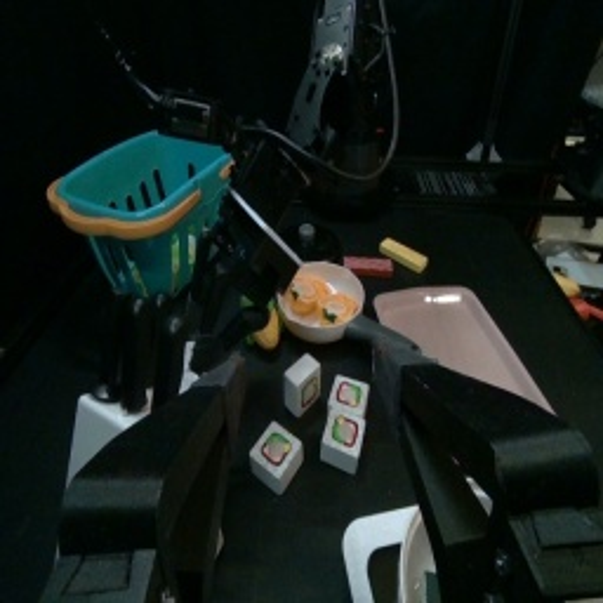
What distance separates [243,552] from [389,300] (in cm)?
30.3

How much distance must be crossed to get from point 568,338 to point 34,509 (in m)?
0.60

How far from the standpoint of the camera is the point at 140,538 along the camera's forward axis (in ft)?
0.23

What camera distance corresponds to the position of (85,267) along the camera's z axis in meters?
0.56

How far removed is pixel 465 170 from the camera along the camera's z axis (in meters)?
0.80

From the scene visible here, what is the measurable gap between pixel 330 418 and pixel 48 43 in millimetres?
532

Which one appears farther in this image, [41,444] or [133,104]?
[133,104]

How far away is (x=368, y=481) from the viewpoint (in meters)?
0.34

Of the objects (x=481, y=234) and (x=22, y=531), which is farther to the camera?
(x=481, y=234)

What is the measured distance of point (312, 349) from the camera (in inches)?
17.59

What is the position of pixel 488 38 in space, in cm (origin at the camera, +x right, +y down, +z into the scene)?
(37.6, -40.6, 74.1)

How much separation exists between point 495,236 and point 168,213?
518mm

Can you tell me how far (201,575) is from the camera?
97 mm

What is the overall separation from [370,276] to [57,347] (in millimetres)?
423

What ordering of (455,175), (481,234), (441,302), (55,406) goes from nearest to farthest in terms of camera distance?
(55,406) → (441,302) → (481,234) → (455,175)

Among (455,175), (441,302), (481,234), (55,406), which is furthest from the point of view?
(455,175)

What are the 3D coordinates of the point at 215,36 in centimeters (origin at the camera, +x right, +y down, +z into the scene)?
(-18.0, -41.6, 75.5)

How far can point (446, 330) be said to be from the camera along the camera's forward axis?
468 millimetres

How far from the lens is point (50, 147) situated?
511mm

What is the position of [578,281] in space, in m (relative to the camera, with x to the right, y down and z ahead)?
(0.632, -0.041, 0.839)

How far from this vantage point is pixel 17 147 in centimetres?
46.2

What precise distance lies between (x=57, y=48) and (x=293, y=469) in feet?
1.78

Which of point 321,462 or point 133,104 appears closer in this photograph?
point 321,462
